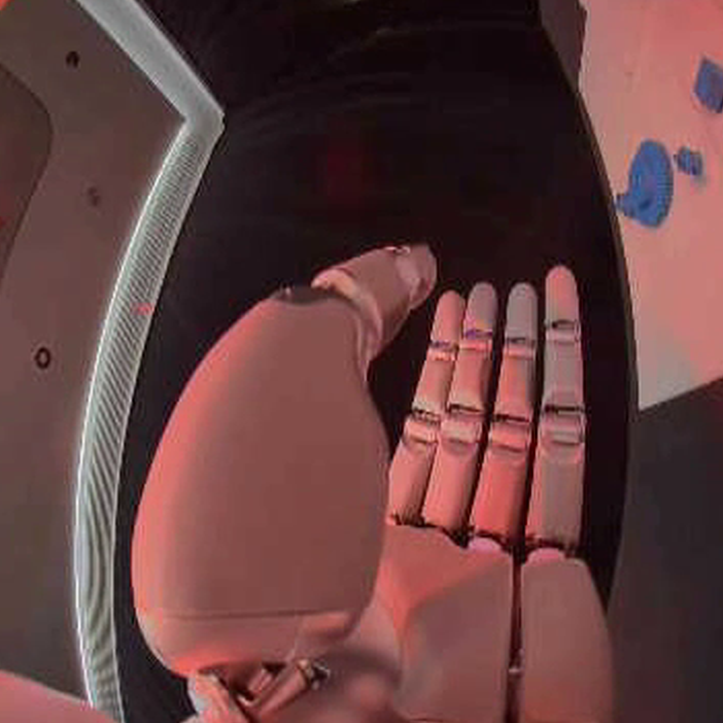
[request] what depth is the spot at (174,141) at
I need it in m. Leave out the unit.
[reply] 1.189
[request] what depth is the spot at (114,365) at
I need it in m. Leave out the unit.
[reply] 0.962
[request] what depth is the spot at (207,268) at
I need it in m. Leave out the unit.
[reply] 0.970
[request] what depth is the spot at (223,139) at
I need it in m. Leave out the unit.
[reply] 1.239
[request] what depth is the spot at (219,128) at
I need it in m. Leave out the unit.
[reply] 1.280
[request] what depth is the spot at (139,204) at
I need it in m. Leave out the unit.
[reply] 1.078
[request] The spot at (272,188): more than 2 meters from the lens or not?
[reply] No.
